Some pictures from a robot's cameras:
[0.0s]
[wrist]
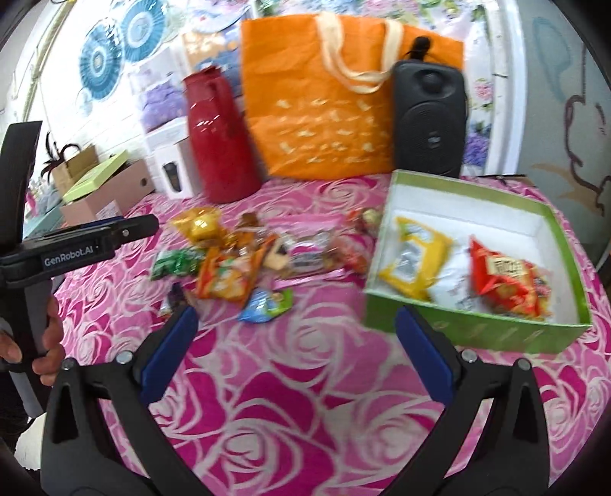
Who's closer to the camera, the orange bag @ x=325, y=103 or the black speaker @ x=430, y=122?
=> black speaker
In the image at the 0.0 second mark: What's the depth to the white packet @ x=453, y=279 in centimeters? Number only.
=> 18.0
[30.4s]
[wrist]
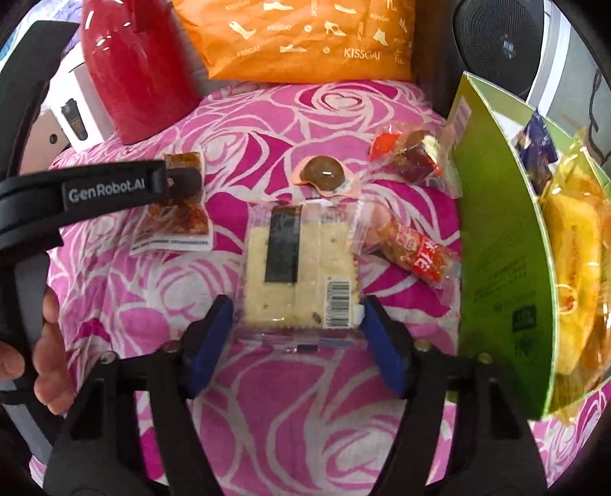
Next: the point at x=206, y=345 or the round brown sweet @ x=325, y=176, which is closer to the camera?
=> point at x=206, y=345
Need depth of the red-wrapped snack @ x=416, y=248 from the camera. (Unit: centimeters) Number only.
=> 10.0
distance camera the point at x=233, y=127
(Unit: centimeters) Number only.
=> 19.5
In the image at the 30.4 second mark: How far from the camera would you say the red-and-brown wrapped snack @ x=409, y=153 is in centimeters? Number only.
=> 12.9
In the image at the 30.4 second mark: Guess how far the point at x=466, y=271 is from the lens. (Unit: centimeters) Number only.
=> 11.0
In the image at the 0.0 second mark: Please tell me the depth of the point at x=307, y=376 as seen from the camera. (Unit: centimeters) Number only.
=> 19.0
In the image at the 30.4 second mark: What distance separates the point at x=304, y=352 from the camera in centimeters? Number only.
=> 10.3
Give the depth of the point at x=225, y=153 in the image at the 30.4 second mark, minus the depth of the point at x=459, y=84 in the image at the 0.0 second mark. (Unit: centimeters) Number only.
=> -3.9
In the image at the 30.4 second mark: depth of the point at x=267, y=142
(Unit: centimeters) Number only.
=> 17.8
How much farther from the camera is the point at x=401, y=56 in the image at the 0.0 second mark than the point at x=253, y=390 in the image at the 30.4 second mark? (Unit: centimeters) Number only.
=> 17.2
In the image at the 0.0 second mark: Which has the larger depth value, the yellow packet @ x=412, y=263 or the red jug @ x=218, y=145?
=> red jug
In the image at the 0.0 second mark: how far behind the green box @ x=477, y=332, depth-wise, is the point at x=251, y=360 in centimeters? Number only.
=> 6.2
